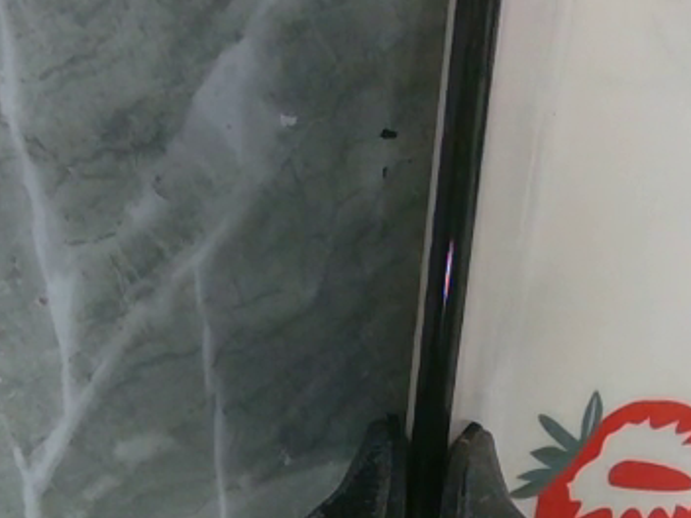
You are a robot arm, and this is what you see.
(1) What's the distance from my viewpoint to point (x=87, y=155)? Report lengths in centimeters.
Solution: 12.1 cm
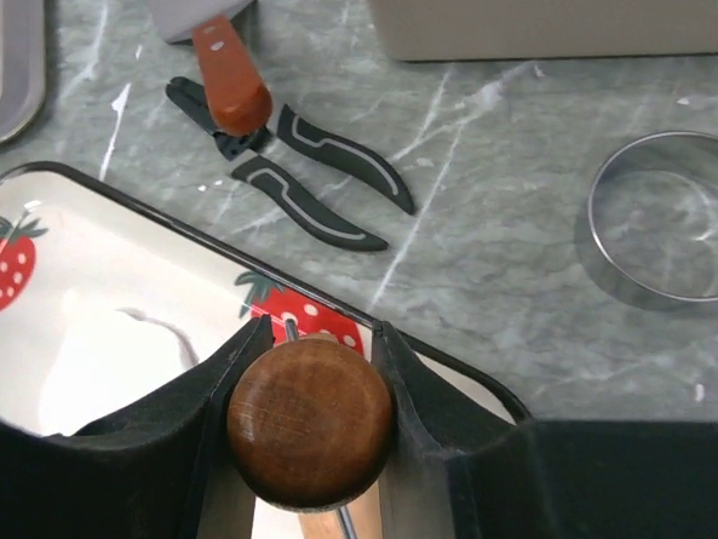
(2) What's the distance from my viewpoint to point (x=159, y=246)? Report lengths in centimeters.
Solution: 29.8 cm
